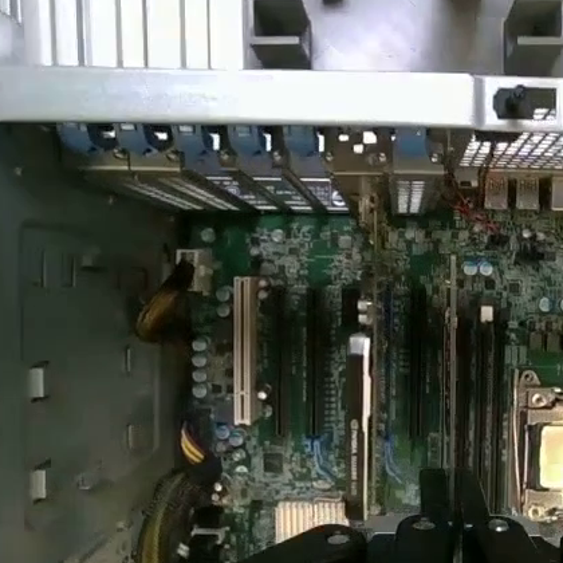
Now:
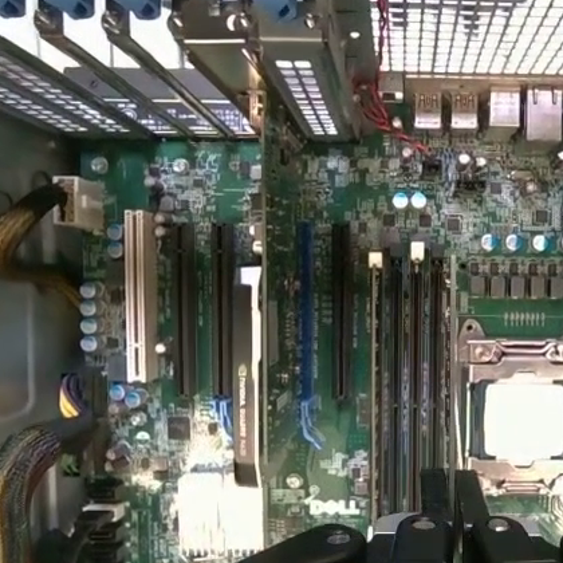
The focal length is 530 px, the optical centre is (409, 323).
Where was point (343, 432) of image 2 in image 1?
[416, 466]
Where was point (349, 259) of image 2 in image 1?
[424, 317]
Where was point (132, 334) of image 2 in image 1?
[238, 383]
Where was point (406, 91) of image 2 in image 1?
[481, 180]
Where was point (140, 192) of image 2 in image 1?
[243, 258]
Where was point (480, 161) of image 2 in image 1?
[540, 236]
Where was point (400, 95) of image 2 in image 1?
[475, 184]
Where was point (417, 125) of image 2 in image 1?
[487, 206]
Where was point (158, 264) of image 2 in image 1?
[257, 321]
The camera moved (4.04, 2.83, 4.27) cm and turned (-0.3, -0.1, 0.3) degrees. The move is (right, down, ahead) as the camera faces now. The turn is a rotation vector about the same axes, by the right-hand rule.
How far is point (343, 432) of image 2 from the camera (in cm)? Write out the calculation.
In image 1: (416, 466)
Lens distortion: small
Without the rotation = (416, 466) rotated by (0.3, 0.1, -0.3) degrees = (418, 463)
Disparity in x = 418 - 343 = 75 px
Pixels from centre = 418 - 409 = 9 px
Depth = (focal length * move right - pixels from centre * move ahead) / disparity = (530 * 4.04 - 9 * 4.27) / 75 = (2141.2 - 38.43) / 75 = 2102.77 / 75 = 28.0 cm
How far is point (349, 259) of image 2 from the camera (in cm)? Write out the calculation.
In image 1: (424, 317)
Lens distortion: small
Without the rotation = (424, 317) rotated by (0.3, 0.1, -0.3) degrees = (425, 314)
Disparity in x = 425 - 349 = 76 px
Pixels from centre = 425 - 409 = 16 px
Depth = (focal length * move right - pixels from centre * move ahead) / disparity = (530 * 4.04 - 16 * 4.27) / 76 = (2141.2 - 68.32) / 76 = 2072.88 / 76 = 27.3 cm
